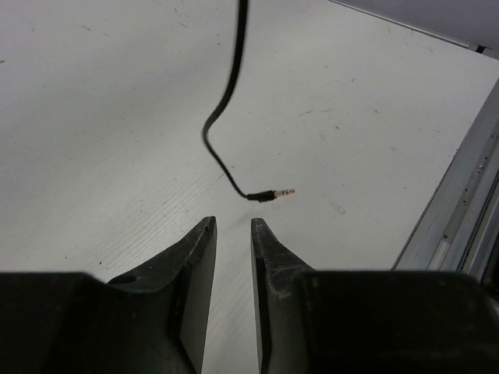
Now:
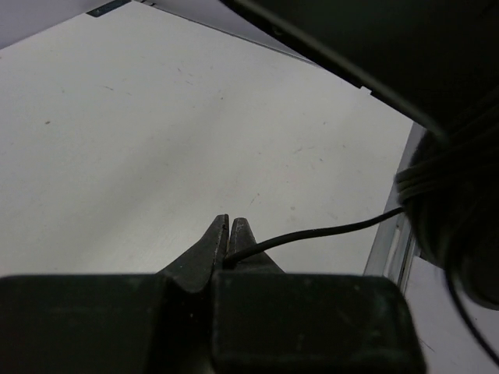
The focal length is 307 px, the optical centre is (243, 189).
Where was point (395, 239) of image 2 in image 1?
[438, 257]
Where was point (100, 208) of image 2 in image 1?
[22, 166]
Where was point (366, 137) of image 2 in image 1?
[414, 102]
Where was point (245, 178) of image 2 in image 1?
[221, 143]
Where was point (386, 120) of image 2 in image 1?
[449, 81]
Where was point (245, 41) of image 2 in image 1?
out of view
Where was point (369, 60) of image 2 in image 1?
moved
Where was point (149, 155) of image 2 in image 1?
[105, 106]
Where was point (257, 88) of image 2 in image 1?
[269, 33]
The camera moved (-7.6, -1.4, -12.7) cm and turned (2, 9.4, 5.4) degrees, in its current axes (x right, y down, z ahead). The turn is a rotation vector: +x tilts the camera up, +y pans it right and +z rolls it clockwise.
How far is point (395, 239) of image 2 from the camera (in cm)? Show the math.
In image 1: (438, 257)
Lens distortion: small
Corrected for the turn = (438, 257) rotated by (-2, -9.4, -5.4) degrees = (380, 247)
Parallax in x = 380 - 395 = -15 px
Pixels from centre = 380 - 243 = 137 px
Depth = (focal length * move right - pixels from centre * move ahead) / parallax = (307 * (-7.6) - 137 * (-12.7)) / (-15) = (-2333.2 - (-1739.9)) / (-15) = -593.3 / (-15) = 39.6 cm
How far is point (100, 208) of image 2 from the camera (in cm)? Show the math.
In image 1: (22, 166)
Lens distortion: small
Corrected for the turn = (22, 166) rotated by (-2, -9.4, -5.4) degrees = (-66, 201)
Parallax in x = -66 - 100 = -166 px
Pixels from centre = -66 - 243 = -309 px
Depth = (focal length * move right - pixels from centre * move ahead) / parallax = (307 * (-7.6) - (-309) * (-12.7)) / (-166) = (-2333.2 - 3924.3) / (-166) = -6257.5 / (-166) = 37.7 cm
